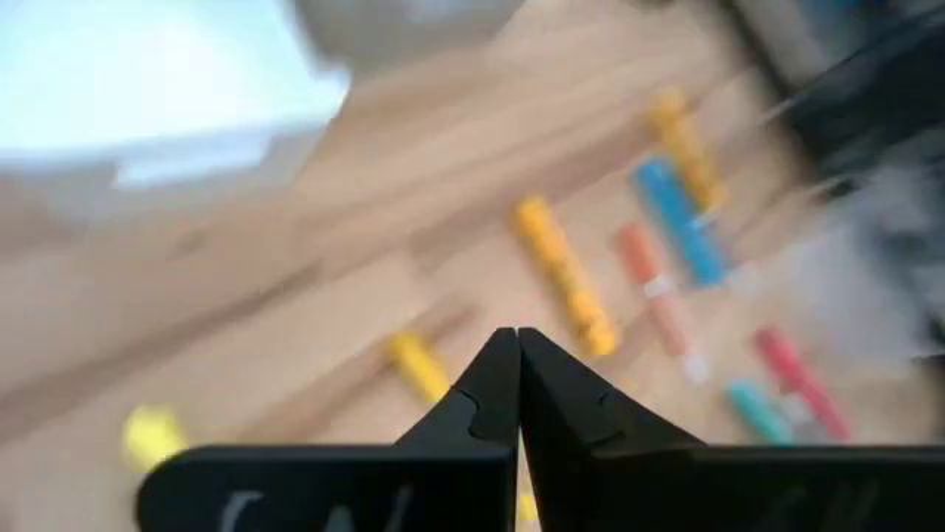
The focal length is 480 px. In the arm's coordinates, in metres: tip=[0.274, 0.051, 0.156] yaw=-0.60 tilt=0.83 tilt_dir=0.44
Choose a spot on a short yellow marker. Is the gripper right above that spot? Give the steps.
Short yellow marker: at (155, 441)
Going straight down, the gripper lands at: (341, 402)
Gap right in the picture ~ -0.080 m
Gap up in the picture ~ -0.020 m
Picture right, in the arm's axes = (cos(yaw), sin(yaw)) = (cos(-0.60), sin(-0.60)) = (0.825, -0.565)
Picture up, in the arm's axes = (-sin(yaw), cos(yaw)) = (0.565, 0.825)
Move = gap right * picture right + gap up * picture up = -0.080 * (0.825, -0.565) + (-0.020) * (0.565, 0.825) = (-0.077, 0.029) m
New position = tip + move = (0.274, 0.051) + (-0.077, 0.029) = (0.197, 0.080) m
Length of the move = sqrt((-0.077)**2 + 0.029**2) = 0.082 m
Lined up (within 0.02 m)? 0.082 >= 0.02, so no
